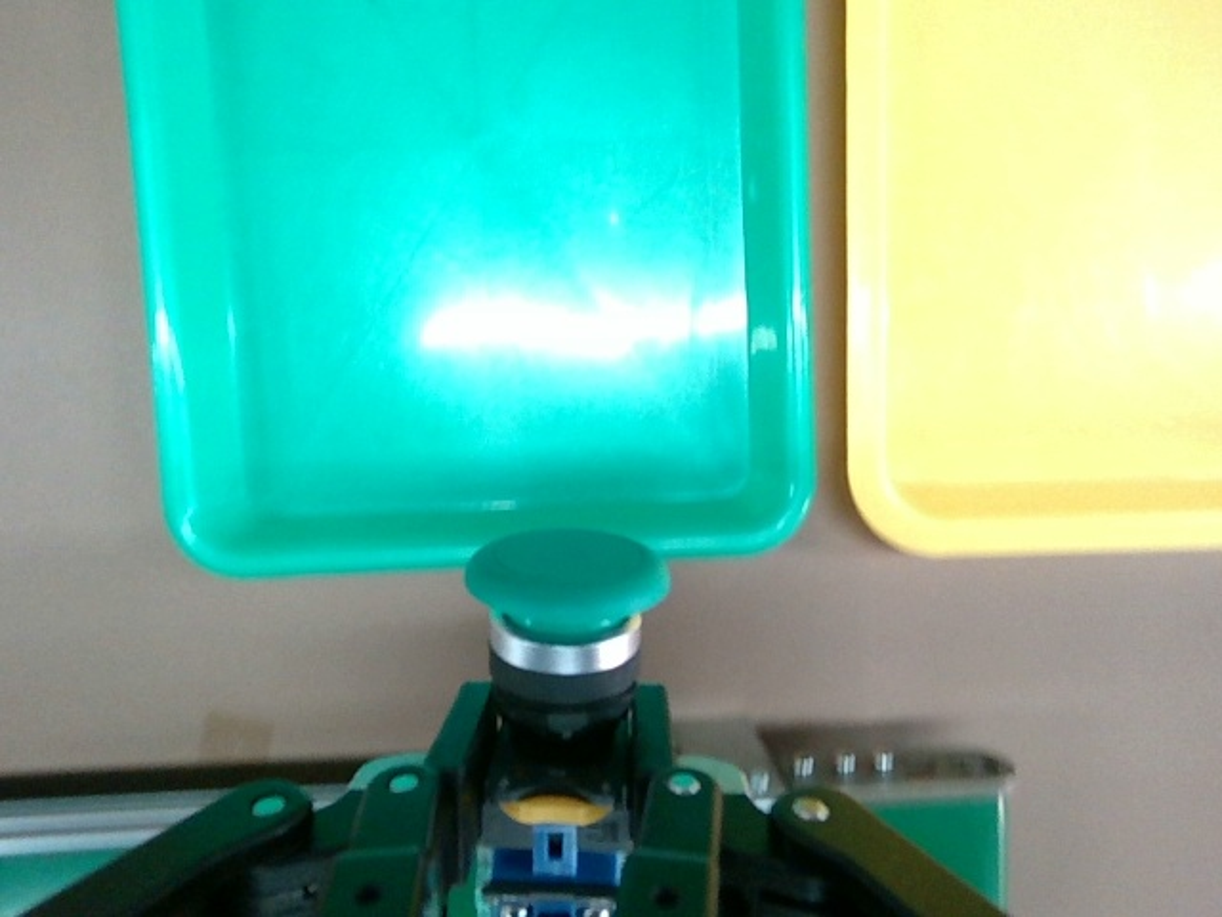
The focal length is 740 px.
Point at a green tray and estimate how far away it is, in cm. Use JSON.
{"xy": [478, 277], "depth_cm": 29.9}
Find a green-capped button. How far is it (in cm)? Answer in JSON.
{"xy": [558, 583], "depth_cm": 13.5}
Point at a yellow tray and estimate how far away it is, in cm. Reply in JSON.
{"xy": [1037, 138], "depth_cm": 29.9}
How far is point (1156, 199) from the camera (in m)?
0.302
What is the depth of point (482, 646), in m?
0.314
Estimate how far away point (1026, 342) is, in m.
0.306
